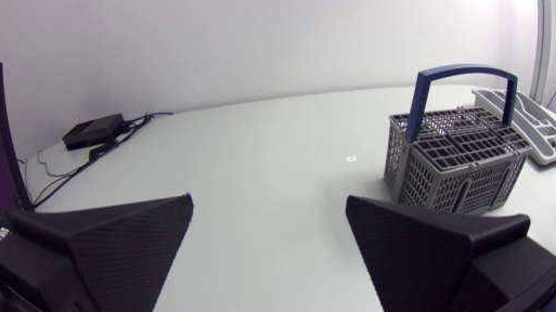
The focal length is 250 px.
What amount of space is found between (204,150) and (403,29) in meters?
0.736

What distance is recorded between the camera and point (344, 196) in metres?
0.386

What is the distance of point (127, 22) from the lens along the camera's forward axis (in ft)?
1.958

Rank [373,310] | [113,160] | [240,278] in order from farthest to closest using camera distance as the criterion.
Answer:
[113,160] > [240,278] > [373,310]

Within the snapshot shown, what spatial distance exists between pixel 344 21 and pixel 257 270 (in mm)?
710

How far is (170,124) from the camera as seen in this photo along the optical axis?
717mm

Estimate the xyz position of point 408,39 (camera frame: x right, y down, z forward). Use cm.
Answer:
(45.4, -39.2, 69.3)

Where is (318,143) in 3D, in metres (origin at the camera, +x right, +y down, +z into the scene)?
(0.087, -0.027, 0.529)

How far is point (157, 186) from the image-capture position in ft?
1.498

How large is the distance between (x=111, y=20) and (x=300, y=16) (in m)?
0.628

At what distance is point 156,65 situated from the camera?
2.277ft

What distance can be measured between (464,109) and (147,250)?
46.9 centimetres

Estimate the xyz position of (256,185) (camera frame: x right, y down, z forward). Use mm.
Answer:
(-38, 53, 436)

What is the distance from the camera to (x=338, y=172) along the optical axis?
439 millimetres

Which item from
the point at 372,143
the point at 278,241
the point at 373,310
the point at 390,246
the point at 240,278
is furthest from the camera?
the point at 372,143

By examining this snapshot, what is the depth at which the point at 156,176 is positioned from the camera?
19.32 inches

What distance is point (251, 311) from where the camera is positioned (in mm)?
244

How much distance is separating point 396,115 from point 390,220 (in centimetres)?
31.2

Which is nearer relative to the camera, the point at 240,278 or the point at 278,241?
the point at 240,278

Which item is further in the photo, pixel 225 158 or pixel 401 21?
pixel 401 21

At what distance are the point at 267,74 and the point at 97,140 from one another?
1.995 ft

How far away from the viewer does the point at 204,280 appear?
0.282 metres

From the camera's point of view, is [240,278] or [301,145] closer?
[240,278]
